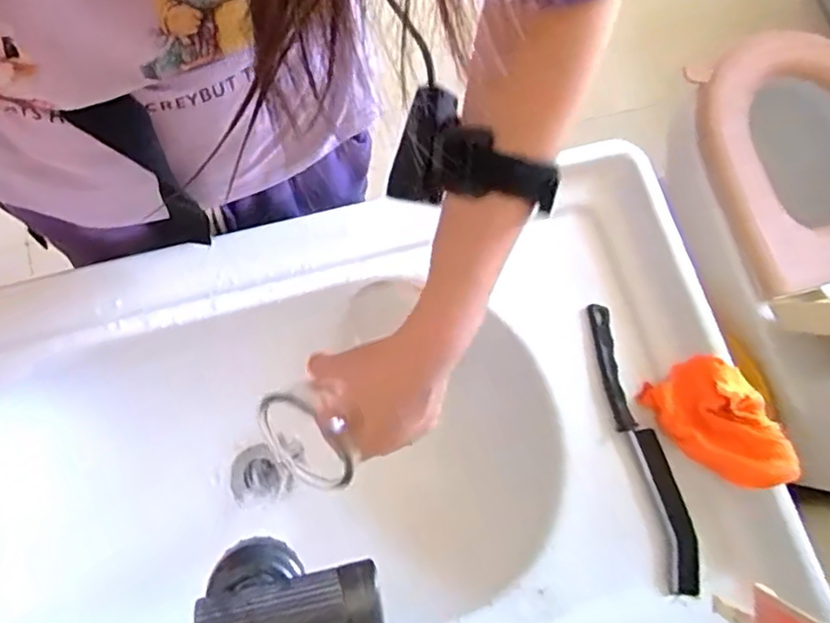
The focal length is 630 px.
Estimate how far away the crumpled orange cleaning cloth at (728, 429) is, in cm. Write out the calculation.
Edges: (673, 365), (778, 486)
Actual size parallel to the image plane ≈ 12.8 cm
Apparent size = √((778 - 673)² + (486 - 365)²) = 160 px
Distance from the camera = focal length × actual size / apparent size = 630 × 12.8 / 160 = 50.4 cm
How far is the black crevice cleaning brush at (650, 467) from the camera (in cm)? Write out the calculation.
Edges: (595, 304), (694, 595)
Actual size parallel to the image plane ≈ 25.4 cm
Apparent size = √((694 - 595)² + (595 - 304)²) = 307 px
Distance from the camera = focal length × actual size / apparent size = 630 × 25.4 / 307 = 52.1 cm
